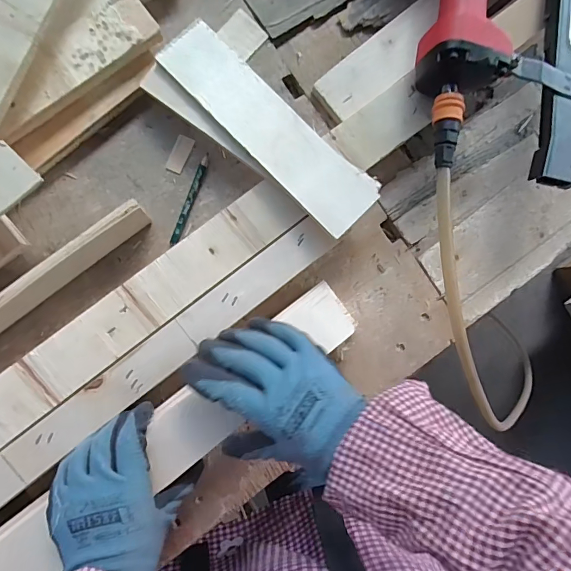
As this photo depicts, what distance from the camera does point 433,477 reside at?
0.852 feet

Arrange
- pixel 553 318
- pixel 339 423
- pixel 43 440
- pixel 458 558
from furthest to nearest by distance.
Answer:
pixel 553 318 → pixel 43 440 → pixel 339 423 → pixel 458 558

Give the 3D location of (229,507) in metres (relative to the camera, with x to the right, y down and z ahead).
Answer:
(-0.056, 0.219, 0.405)

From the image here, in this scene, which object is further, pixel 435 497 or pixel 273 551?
pixel 273 551

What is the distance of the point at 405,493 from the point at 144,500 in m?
0.199

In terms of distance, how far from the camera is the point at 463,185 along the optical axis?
44.2 centimetres

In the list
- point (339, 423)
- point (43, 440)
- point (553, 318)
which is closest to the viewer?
point (339, 423)

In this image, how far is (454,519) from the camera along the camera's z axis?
240 mm

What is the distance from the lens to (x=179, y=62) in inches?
14.58

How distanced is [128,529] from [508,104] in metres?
0.540

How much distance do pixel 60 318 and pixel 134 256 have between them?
0.089 metres

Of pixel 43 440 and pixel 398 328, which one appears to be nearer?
pixel 43 440

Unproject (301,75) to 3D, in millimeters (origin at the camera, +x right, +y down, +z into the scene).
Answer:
(17, -216, 423)

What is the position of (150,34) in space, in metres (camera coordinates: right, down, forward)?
(-0.120, -0.224, 0.367)

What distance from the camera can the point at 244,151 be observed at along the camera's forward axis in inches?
14.54

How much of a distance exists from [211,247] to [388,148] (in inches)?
7.70

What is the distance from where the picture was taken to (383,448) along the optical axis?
11.08 inches

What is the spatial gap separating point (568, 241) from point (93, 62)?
1.668 ft

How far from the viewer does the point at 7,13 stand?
323 mm

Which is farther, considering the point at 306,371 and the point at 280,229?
the point at 280,229

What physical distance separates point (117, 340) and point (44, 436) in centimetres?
10.0

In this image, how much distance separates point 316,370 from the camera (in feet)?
1.054

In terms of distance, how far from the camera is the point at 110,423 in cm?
34.9
